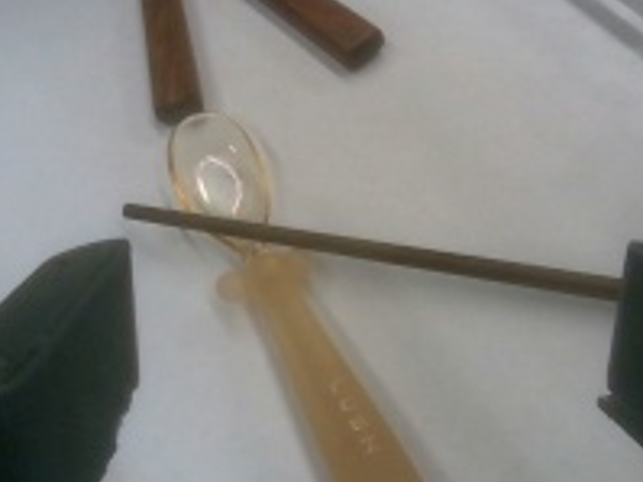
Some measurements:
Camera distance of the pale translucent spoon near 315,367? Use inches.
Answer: 7.0 inches
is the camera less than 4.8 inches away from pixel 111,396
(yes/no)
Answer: yes
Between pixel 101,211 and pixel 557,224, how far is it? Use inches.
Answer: 5.3 inches
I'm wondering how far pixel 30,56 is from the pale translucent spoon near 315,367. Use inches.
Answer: 6.5 inches
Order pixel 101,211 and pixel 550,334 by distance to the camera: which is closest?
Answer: pixel 550,334
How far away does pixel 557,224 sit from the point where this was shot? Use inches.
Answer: 7.7 inches
